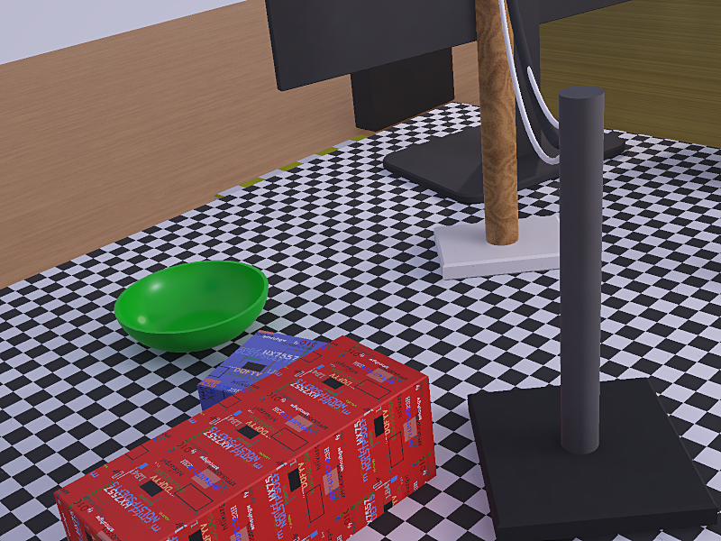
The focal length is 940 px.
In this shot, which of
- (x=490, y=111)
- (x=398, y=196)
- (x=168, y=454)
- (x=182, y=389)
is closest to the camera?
(x=168, y=454)

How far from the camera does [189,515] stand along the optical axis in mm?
431

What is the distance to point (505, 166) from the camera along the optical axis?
749 millimetres

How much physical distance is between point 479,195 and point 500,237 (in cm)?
12.9

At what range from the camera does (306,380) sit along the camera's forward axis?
524 mm

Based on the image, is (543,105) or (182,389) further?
(182,389)

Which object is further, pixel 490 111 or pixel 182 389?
pixel 490 111

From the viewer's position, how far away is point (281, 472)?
45.8 cm

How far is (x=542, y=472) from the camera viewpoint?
51.8cm

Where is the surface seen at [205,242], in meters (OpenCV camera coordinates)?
(-0.146, -0.026, 0.884)

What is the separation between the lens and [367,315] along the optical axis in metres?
0.728

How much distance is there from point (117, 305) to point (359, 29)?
13.34 inches

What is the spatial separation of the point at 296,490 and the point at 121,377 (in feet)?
0.845

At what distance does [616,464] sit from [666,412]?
62mm

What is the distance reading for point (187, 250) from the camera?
0.873 meters

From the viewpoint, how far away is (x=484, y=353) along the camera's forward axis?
26.06 inches

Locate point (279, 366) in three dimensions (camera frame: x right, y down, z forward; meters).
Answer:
(-0.054, 0.064, 0.623)

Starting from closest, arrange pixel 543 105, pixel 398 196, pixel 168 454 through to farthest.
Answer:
pixel 168 454 < pixel 543 105 < pixel 398 196

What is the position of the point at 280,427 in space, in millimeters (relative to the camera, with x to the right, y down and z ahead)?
(-41, 81, 485)

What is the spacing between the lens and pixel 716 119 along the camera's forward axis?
1112 millimetres

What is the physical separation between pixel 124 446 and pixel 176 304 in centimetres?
17.5

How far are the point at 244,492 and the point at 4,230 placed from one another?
251.9 centimetres

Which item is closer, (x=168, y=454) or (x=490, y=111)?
(x=168, y=454)
